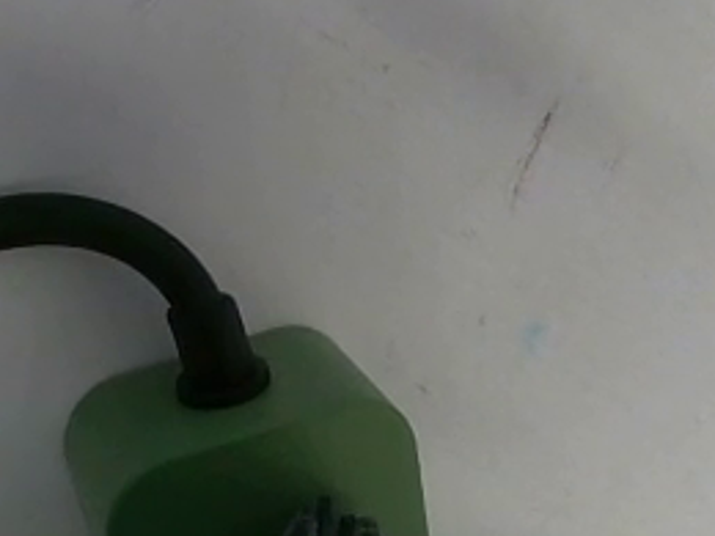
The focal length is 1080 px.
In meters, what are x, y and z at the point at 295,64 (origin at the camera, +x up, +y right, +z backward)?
(0.029, -0.009, -0.159)

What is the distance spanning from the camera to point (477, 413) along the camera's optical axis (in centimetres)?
18.9

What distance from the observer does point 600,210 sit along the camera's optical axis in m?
0.187

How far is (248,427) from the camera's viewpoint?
0.143m

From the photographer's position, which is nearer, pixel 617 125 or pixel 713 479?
pixel 617 125

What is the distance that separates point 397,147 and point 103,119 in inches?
1.76

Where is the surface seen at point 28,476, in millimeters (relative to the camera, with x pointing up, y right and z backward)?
(-31, -49, -159)

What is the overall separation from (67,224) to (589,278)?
91mm

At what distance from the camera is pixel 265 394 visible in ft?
0.490

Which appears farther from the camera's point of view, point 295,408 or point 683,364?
point 683,364

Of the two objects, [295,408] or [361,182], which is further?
[361,182]

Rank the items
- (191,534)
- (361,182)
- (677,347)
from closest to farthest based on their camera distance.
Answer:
(191,534), (361,182), (677,347)

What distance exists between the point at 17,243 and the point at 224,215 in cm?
3.0

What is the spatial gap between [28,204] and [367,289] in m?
0.054

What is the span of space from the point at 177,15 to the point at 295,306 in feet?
0.151

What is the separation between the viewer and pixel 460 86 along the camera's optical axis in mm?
170

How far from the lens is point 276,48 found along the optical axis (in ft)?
0.515

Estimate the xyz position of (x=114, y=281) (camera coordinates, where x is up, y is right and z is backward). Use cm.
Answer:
(-0.2, -3.5, -15.6)

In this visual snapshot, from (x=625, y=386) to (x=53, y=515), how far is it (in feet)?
0.346

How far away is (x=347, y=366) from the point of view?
0.157 m

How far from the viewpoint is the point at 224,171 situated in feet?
0.520

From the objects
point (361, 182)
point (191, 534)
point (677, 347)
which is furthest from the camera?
point (677, 347)

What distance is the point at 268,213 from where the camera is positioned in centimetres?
16.3
